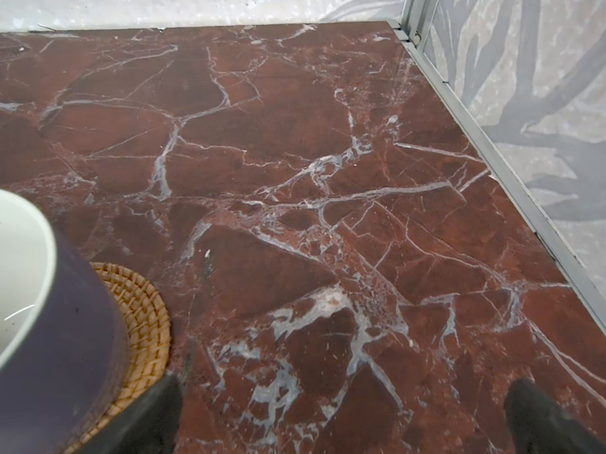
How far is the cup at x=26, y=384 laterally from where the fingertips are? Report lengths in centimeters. left by 9.6 cm
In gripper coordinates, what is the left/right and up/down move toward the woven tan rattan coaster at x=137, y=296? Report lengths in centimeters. left by 11.6 cm and down by 4.5 cm
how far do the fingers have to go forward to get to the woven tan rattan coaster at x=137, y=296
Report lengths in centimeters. 9.0 cm
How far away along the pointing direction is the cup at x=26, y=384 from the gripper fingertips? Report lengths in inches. 0.3 in
